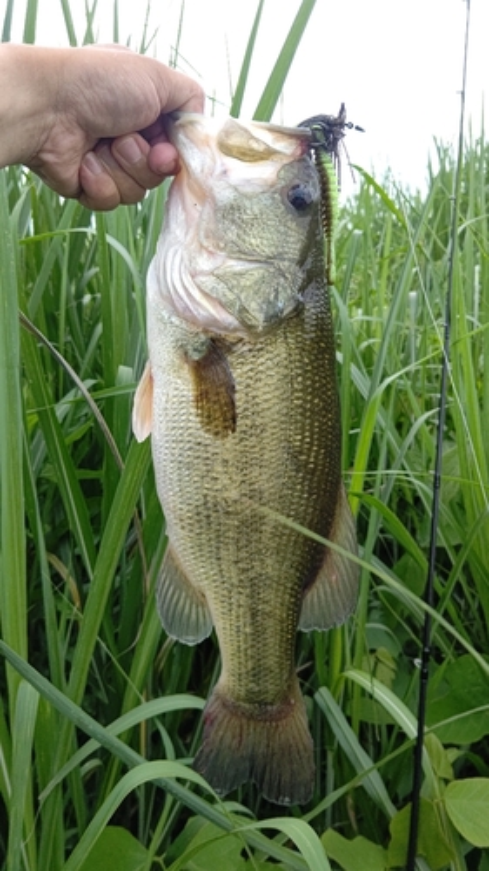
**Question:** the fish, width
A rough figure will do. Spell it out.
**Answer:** one hundred twenty-one millimetres

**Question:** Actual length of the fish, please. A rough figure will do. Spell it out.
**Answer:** four hundred thirteen millimetres

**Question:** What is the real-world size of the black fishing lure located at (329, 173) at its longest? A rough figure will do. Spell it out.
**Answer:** one hundred one millimetres

